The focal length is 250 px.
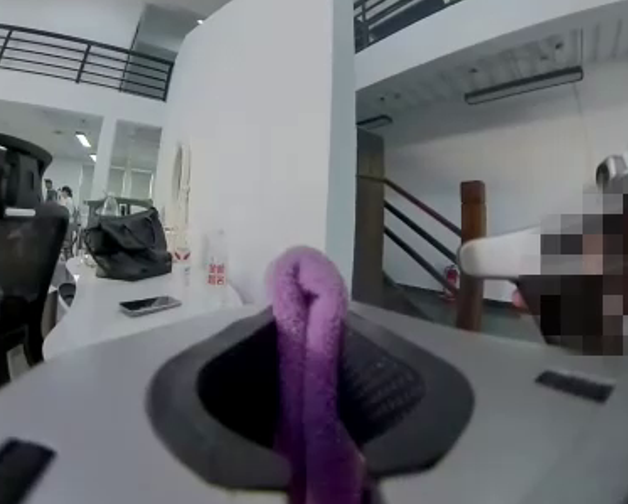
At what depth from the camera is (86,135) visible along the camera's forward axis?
2728 mm

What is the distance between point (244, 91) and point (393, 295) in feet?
5.52

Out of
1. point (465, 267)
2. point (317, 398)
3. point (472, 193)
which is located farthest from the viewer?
point (472, 193)

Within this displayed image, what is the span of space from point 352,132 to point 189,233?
4.310 feet

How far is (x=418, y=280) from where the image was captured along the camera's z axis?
3.05m

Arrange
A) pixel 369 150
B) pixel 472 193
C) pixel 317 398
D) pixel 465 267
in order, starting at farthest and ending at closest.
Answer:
pixel 472 193
pixel 369 150
pixel 465 267
pixel 317 398

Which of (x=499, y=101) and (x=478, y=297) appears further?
(x=499, y=101)

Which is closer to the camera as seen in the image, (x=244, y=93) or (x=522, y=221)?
(x=244, y=93)

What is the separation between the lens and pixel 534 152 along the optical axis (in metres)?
1.93

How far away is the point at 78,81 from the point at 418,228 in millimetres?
4453

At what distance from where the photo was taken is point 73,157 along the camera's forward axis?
2.97 meters

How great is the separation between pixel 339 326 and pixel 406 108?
344.8cm

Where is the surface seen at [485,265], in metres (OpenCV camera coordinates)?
(0.104, 0.013, 0.142)

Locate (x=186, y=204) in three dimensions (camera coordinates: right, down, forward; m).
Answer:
(-0.863, -0.286, 1.571)

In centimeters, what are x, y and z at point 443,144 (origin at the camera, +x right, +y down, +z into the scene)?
(152.4, -116.7, 256.0)

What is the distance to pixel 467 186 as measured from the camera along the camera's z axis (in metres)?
1.48

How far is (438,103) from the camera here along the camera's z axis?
8.192ft

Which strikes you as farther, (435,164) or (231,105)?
(435,164)

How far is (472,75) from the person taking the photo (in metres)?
1.89

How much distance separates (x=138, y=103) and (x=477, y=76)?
4264 mm

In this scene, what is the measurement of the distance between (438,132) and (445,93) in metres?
0.46

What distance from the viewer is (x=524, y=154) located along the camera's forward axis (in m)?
2.00

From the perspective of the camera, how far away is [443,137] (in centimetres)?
254.7
